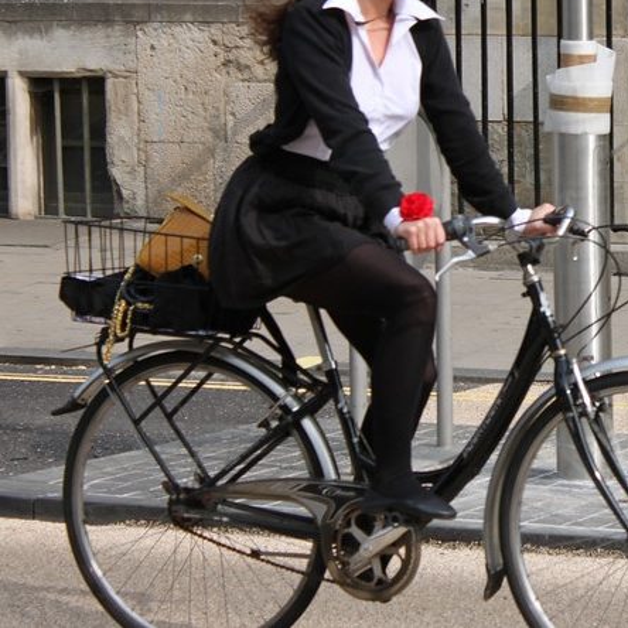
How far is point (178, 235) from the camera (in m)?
10.500
